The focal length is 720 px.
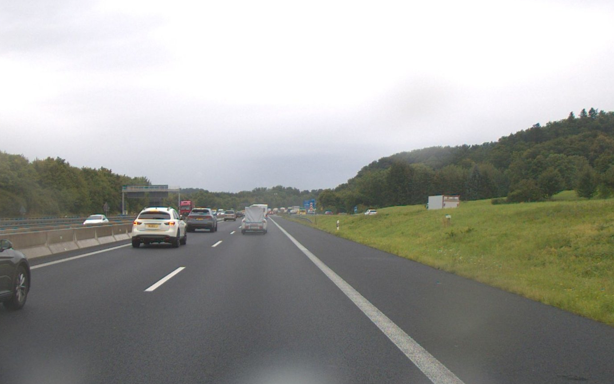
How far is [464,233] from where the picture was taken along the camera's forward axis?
32.7 m

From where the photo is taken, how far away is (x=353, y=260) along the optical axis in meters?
22.8

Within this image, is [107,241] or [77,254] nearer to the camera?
[77,254]

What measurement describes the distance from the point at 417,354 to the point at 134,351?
303cm

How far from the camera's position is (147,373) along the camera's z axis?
665 centimetres

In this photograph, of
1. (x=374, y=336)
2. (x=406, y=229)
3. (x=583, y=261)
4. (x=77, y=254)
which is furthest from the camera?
(x=406, y=229)

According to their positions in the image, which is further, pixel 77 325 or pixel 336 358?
pixel 77 325

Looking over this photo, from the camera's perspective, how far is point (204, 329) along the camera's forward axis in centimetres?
916

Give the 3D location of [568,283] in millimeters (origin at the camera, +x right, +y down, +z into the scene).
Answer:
(5547, 1845, 15399)

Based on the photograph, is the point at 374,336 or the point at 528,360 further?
the point at 374,336

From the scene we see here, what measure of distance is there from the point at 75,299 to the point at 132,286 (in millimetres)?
2548

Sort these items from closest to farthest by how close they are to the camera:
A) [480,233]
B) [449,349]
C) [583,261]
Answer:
[449,349] → [583,261] → [480,233]

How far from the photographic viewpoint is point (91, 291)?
42.8 ft

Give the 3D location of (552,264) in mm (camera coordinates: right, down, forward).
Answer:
(6807, 1920, 20168)

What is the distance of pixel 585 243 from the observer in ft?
70.3

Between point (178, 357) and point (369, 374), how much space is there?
6.64 ft

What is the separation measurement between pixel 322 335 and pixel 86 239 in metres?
21.7

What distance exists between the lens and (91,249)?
27.4 meters

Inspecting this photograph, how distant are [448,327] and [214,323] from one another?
3.14 m

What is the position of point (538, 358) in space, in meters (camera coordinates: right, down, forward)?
(2.45, 1.69, 7.69)

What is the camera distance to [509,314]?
10959 mm

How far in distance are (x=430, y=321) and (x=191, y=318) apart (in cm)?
337

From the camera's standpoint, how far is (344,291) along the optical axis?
13802mm
